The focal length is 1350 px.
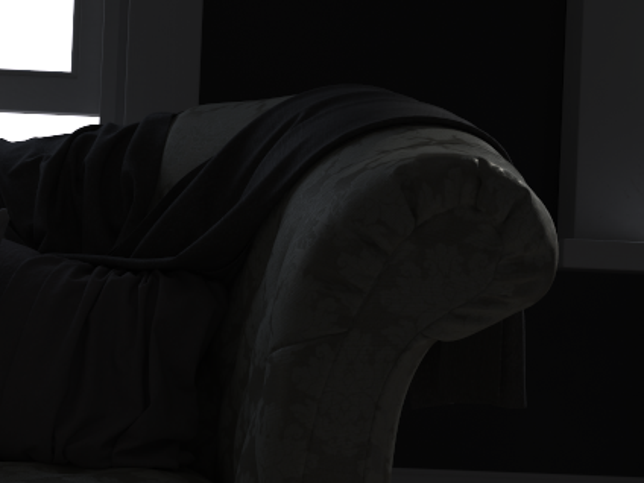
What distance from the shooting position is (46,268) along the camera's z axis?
2379 mm

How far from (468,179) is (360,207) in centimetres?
14

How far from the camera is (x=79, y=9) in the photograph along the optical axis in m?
3.32

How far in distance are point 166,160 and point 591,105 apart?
1.28 metres

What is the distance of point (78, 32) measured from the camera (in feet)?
10.9

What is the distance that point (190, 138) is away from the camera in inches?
101

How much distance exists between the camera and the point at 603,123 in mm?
3411

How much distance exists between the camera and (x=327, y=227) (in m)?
1.79

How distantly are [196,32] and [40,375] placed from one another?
4.22 ft

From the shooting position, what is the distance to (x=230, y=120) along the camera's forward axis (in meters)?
2.54

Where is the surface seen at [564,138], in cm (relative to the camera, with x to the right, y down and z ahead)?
(60, -26, 350)

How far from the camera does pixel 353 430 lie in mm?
1741

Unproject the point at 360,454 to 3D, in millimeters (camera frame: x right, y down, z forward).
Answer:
(49, 275, 1740)

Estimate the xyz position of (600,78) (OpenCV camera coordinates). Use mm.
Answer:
(675, -397, 3413)

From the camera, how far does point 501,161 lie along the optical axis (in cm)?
197
